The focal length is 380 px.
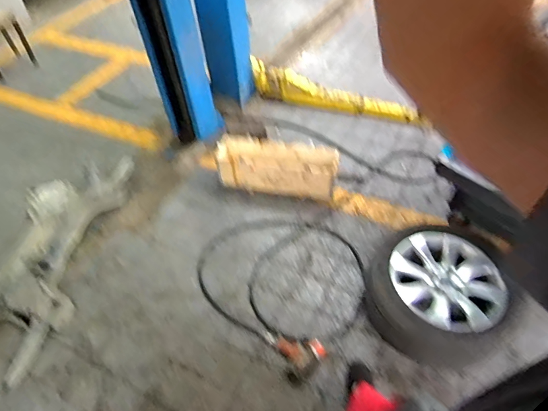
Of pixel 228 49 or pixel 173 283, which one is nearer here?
pixel 173 283

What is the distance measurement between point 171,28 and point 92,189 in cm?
99.5

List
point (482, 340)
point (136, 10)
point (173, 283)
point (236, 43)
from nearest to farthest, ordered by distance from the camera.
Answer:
point (482, 340) → point (173, 283) → point (136, 10) → point (236, 43)

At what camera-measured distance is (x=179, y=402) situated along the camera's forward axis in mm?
1490

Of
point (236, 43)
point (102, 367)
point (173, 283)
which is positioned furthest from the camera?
point (236, 43)

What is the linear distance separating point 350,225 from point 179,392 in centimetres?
112.7

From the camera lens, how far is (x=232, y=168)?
210.9 centimetres

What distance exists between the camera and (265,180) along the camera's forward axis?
2.123m

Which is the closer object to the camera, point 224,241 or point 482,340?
point 482,340

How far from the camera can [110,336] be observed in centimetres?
169.6

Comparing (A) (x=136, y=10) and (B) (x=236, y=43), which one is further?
(B) (x=236, y=43)

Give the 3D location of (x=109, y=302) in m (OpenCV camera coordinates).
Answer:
(-0.776, 0.461, 1.799)

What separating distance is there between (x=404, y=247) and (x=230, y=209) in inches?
37.89

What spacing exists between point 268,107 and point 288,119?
0.559 ft

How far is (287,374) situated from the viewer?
1.530 metres

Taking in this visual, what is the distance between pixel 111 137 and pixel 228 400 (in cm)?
197.4

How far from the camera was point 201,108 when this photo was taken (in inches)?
96.72

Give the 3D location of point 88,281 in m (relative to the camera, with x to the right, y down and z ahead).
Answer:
(-0.923, 0.380, 1.895)

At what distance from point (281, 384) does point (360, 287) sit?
1.848ft

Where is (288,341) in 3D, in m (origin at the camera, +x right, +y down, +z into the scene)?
(0.063, 0.579, 1.622)

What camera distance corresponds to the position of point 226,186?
225.4 centimetres

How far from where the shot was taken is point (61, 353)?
167.0 centimetres

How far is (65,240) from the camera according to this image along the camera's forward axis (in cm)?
197.1
